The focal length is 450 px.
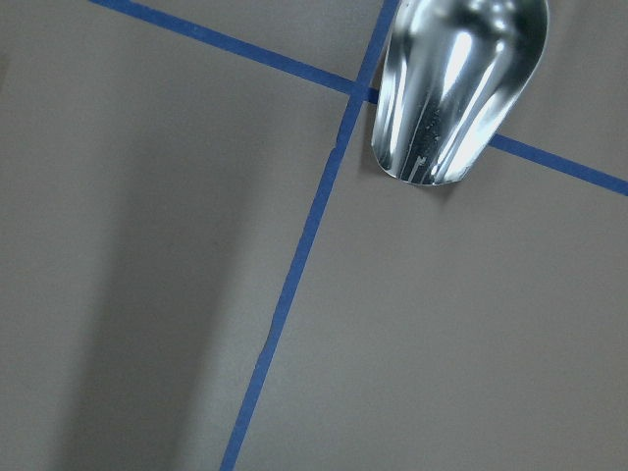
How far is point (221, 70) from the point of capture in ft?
1.057

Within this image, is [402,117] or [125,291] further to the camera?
[125,291]

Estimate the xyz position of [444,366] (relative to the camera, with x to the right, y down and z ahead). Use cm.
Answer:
(10.1, 10.2, 34.8)

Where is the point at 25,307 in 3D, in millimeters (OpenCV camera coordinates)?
(-213, 54, 332)

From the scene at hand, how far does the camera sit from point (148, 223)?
1.083ft

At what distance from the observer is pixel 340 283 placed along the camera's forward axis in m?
0.340

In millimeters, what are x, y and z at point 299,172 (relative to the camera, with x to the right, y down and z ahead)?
(-11, -45, 331)

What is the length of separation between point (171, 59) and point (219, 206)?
109 millimetres

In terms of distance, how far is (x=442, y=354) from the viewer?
34.8cm

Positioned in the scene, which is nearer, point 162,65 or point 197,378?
point 162,65

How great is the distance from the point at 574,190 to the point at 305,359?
0.239m

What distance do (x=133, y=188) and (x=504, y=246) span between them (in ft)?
0.911

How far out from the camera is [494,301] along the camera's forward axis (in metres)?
0.345

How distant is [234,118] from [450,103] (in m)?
0.151

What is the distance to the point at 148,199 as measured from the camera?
32.9 centimetres

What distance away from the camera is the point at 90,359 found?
338 millimetres

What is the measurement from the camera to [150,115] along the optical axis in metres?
0.323

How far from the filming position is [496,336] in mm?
348

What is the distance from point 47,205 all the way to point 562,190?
0.379 metres

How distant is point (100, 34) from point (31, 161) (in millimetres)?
102
